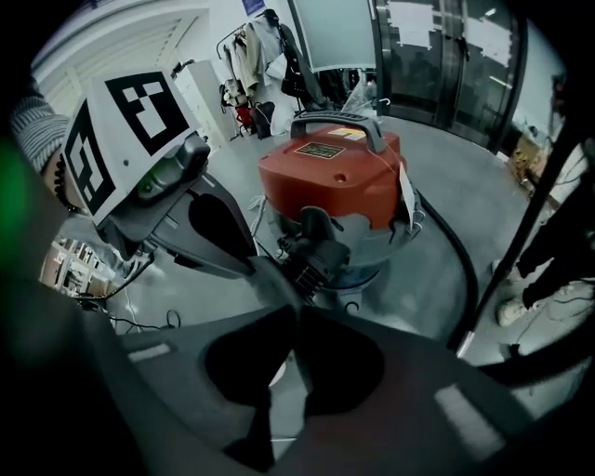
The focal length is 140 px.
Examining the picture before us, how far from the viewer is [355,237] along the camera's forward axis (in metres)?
0.152

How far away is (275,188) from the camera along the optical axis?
169 millimetres

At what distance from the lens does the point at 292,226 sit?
20.1cm

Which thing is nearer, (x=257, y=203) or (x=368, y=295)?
(x=368, y=295)

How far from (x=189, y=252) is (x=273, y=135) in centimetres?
189.1

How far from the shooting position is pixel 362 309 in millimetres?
418

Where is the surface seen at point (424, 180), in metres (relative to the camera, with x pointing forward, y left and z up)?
(0.666, -0.780, 0.342)

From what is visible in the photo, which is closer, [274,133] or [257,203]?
[257,203]

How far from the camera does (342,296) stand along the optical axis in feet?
1.247

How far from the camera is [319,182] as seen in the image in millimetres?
130

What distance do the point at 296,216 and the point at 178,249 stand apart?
13.1 cm

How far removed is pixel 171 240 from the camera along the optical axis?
0.268 ft

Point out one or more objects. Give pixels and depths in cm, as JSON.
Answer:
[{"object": "black ribbed hose fitting", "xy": [315, 244], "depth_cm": 14.6}]

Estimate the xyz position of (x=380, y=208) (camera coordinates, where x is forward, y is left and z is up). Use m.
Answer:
(0.148, -0.095, 0.031)

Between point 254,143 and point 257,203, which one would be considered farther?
point 254,143

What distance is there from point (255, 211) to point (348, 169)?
0.722 meters

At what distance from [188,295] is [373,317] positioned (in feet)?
2.669

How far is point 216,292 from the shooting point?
52.9 cm
